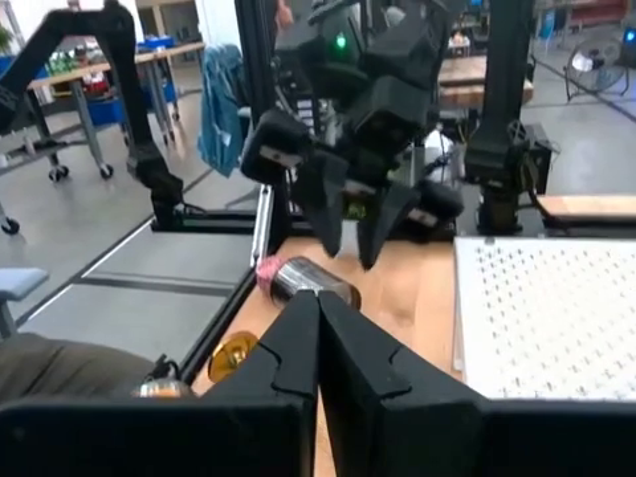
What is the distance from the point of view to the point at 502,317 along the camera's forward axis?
307 mm

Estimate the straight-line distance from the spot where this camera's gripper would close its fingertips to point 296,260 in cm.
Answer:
45.1

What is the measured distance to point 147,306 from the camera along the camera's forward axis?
2.098m

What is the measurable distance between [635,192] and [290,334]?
3177 mm

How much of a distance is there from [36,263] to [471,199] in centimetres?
277.2

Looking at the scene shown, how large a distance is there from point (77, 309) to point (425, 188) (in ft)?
7.372

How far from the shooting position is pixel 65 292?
2281mm

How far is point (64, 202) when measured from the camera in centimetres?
351.9

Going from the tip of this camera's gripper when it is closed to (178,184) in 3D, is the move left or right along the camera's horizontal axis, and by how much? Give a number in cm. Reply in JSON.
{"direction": "left", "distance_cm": 28.0}

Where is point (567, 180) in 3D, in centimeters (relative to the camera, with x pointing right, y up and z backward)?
(159.0, 37.0, -289.0)

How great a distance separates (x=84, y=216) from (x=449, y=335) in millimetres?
3356

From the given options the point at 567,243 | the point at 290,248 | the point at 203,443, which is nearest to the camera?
the point at 203,443

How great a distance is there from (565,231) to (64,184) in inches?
169.66

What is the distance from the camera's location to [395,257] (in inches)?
27.01

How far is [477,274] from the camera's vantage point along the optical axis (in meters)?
0.355

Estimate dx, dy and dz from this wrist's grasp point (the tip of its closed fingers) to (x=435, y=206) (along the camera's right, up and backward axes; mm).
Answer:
(102, 47, -282)

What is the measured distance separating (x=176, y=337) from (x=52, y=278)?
1.118 meters

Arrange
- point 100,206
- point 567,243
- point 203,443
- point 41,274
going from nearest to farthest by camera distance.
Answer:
point 203,443, point 567,243, point 41,274, point 100,206

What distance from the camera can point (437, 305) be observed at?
571mm

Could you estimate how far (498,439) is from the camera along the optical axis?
36mm

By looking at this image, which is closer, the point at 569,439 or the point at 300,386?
the point at 569,439

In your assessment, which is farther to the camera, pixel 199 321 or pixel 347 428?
pixel 199 321

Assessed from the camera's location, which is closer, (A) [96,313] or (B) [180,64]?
(A) [96,313]

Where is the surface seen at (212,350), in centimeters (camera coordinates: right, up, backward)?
(-13.4, -14.1, -53.5)

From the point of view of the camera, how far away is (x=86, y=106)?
3838 mm

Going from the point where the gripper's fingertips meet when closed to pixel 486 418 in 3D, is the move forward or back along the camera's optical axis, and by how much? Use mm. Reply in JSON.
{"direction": "back", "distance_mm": 73}

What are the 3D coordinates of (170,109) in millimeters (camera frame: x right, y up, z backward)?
(-1816, 1585, -5112)
